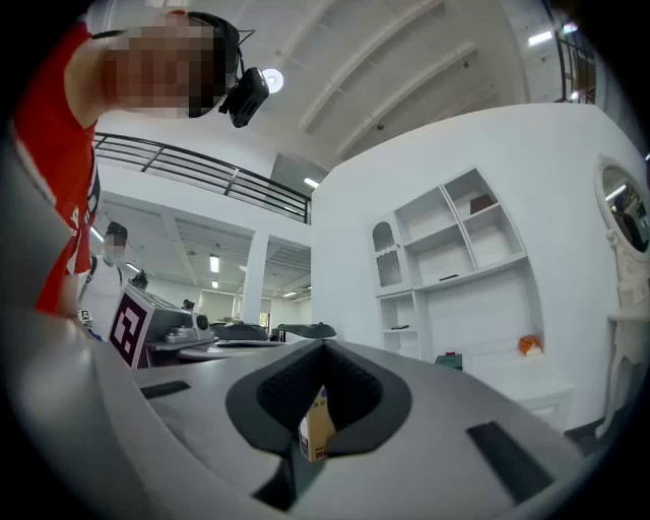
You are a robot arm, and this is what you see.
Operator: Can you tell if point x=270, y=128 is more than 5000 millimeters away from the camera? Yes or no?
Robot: no
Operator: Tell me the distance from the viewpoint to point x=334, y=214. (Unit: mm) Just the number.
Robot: 2196
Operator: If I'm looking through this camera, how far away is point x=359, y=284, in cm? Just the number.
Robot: 154.5
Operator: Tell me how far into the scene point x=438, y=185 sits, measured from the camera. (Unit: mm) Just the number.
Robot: 854
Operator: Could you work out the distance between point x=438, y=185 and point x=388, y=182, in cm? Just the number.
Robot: 74.1
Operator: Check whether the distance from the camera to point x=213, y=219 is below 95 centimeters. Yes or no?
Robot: no
